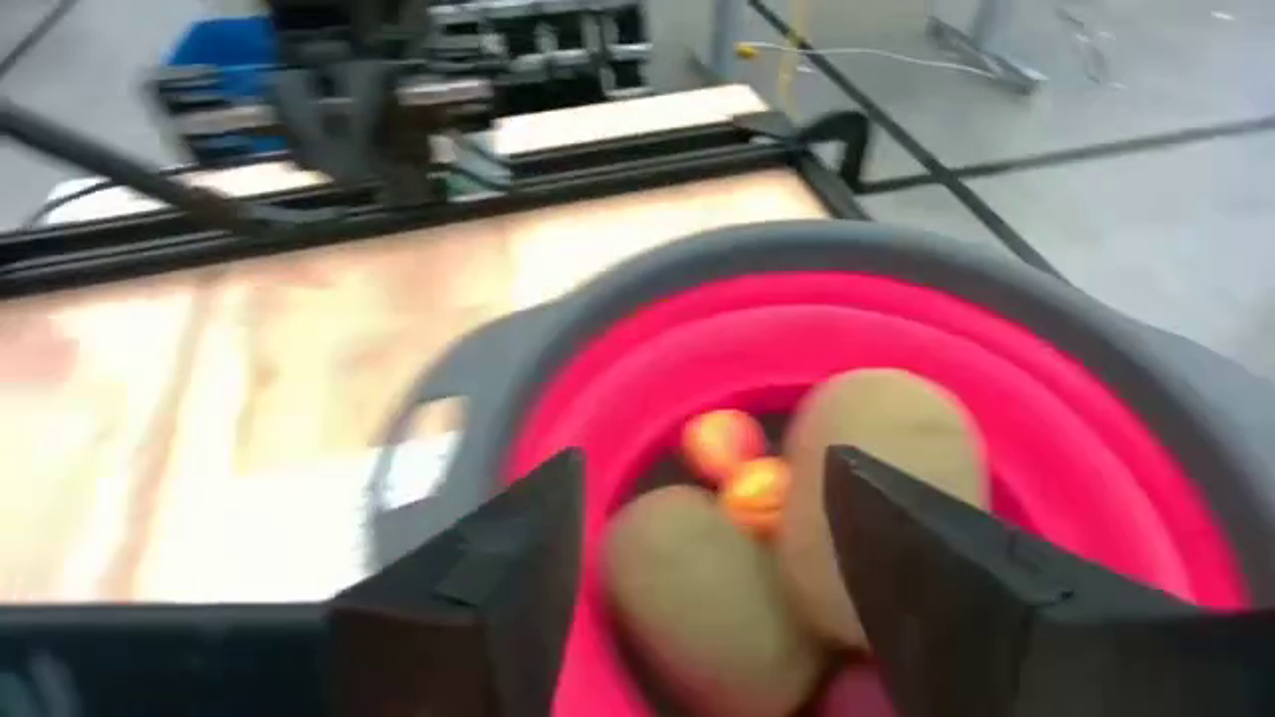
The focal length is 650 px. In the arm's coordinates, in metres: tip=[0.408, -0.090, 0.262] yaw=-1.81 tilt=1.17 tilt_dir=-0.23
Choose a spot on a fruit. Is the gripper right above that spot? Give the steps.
Fruit: pixel (724, 644)
Where the gripper would land: (693, 662)
Error right in the picture ≈ 0.009 m
Error up in the picture ≈ 0.003 m
Picture right, in the arm's axes = (cos(yaw), sin(yaw)) = (cos(-1.81), sin(-1.81)) = (-0.237, -0.972)
Picture up, in the arm's axes = (-sin(yaw), cos(yaw)) = (0.972, -0.237)
Move = error right · picture right + error up · picture up = 0.009 · (-0.237, -0.972) + 0.003 · (0.972, -0.237) = (0.001, -0.009) m
Target = tip + move = (0.408, -0.090) + (0.001, -0.009) = (0.409, -0.099) m
Distance to move = √(0.001² + (-0.009)²) = 0.009 m
Lined up (within 0.02 m)? 0.009 < 0.02, so yes
